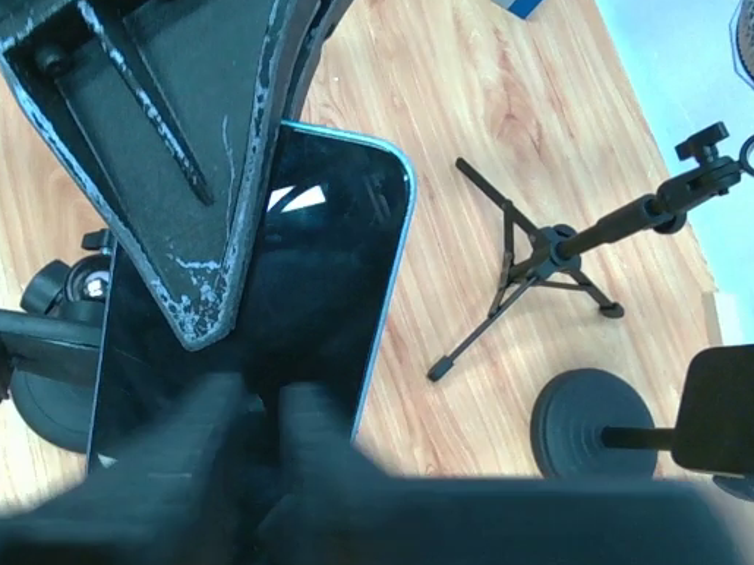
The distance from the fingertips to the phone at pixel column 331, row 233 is four centimetres.
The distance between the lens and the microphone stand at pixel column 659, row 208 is thirty-seven centimetres.
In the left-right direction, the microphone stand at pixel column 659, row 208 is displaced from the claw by twenty-three centimetres right.
